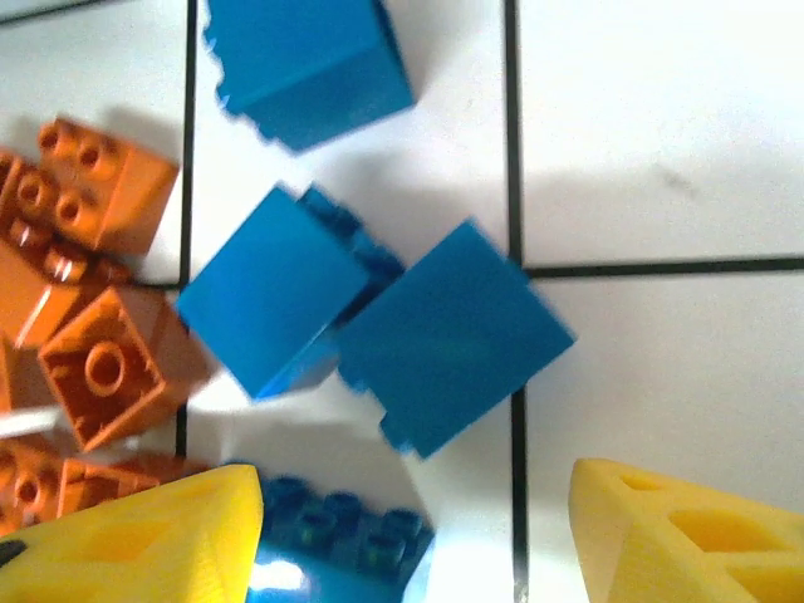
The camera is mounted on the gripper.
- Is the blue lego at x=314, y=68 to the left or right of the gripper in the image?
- left
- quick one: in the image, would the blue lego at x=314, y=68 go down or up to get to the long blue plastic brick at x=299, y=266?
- down
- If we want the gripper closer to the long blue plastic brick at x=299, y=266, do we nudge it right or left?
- left
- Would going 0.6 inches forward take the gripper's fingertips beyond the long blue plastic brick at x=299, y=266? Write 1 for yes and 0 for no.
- 0
